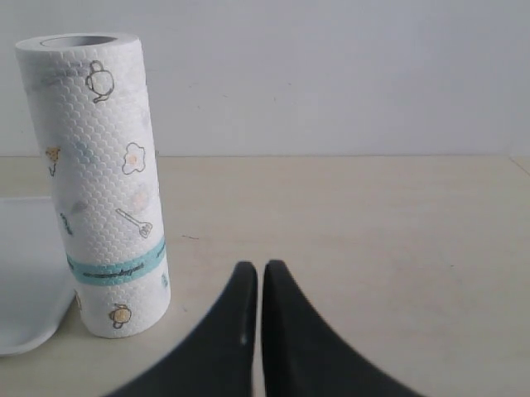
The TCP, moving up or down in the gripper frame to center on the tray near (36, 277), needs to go 18 cm down.
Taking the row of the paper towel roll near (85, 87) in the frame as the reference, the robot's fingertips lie below it.
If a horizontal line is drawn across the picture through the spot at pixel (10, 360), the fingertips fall above it.
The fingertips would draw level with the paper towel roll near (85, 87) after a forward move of 17 cm.
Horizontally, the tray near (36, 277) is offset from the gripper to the left.
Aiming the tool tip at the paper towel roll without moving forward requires 11 cm to the left and 4 cm up.
